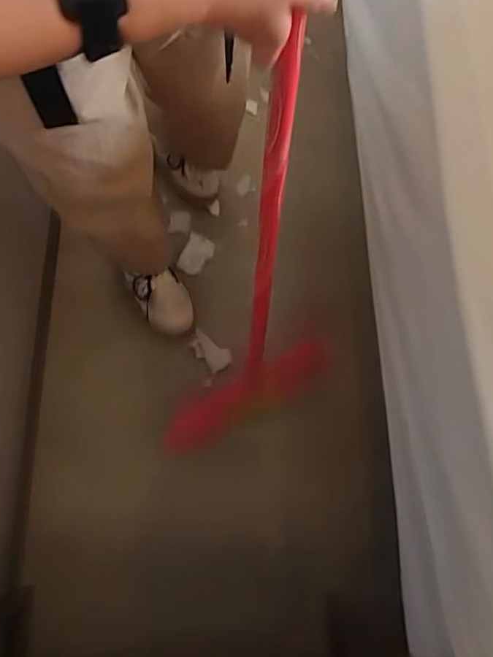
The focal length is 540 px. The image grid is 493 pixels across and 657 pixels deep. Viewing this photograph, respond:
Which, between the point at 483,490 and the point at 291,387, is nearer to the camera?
the point at 483,490

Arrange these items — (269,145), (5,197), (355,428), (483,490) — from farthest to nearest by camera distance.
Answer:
(355,428) → (5,197) → (483,490) → (269,145)

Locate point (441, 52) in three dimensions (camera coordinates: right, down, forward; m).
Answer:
(0.227, -0.324, 0.621)

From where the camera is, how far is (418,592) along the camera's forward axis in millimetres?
673

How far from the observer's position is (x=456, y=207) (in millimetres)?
572

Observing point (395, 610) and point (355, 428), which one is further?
point (355, 428)

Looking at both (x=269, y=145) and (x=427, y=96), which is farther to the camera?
(x=427, y=96)

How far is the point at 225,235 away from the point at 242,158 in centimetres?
18.3

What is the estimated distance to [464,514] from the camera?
0.560 meters

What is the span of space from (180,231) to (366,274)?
1.279 ft

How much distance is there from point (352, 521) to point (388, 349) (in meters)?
0.443

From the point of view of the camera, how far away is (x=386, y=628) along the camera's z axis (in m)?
0.980

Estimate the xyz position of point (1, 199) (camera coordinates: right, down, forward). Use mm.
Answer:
(-401, -212, 852)

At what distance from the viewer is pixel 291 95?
435mm

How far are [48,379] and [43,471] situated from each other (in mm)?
171

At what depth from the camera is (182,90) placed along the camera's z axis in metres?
0.668

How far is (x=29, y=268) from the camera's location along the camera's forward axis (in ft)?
3.181

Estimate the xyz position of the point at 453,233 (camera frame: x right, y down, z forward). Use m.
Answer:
(0.213, -0.101, 0.571)

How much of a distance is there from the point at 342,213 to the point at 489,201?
0.508 metres

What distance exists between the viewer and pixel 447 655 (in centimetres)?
59.8

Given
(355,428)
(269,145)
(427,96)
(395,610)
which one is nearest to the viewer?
(269,145)

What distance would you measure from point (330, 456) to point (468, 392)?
0.594 m

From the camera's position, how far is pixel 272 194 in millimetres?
525
